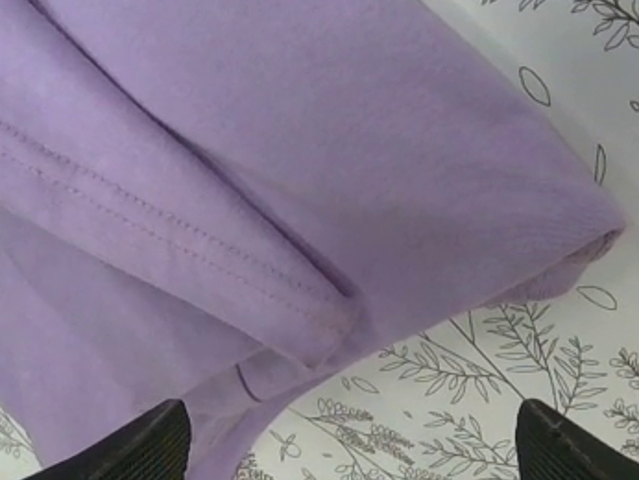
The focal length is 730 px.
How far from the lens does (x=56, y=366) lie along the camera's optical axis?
10.34 inches

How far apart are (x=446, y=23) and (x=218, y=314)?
9.3 cm

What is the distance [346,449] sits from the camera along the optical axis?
9.32 inches

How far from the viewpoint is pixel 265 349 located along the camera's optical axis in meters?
0.204

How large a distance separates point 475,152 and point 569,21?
3.8cm

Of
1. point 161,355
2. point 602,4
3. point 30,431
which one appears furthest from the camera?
point 30,431

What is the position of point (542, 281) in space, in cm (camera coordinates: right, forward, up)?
(5.8, 18.5, -1.1)

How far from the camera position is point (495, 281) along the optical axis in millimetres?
176

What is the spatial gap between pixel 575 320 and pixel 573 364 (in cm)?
1.4

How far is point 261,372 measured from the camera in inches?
8.23

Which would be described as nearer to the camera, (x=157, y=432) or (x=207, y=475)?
(x=157, y=432)

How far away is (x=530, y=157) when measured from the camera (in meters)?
0.169

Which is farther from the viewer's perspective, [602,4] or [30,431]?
[30,431]

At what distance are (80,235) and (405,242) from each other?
85mm

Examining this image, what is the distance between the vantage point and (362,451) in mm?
235

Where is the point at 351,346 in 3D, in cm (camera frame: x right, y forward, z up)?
(0.9, 20.5, -3.0)

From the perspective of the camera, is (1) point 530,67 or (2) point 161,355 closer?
(1) point 530,67

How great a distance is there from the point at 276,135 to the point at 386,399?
0.300ft

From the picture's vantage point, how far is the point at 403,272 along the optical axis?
18.9 cm

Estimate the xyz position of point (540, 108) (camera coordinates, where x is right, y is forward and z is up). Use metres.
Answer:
(0.055, 0.182, 0.032)

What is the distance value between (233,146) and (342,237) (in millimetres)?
36

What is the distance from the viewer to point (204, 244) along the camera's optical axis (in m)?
0.191

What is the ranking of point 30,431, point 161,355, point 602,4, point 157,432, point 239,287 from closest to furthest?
point 157,432, point 602,4, point 239,287, point 161,355, point 30,431
